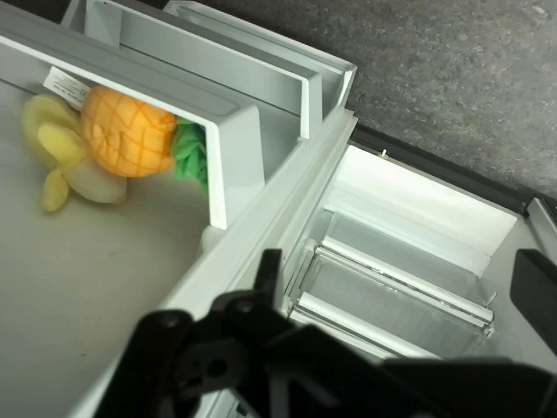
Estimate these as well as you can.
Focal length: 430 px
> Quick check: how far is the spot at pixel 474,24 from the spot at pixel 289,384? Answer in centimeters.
124.9 cm
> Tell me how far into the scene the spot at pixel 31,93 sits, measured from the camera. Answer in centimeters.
48.8 cm
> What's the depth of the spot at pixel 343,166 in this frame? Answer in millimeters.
1199 mm
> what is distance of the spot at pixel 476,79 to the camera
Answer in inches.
45.3 in
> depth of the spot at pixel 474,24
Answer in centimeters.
109.8 cm
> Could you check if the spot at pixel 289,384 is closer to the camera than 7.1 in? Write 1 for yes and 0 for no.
1
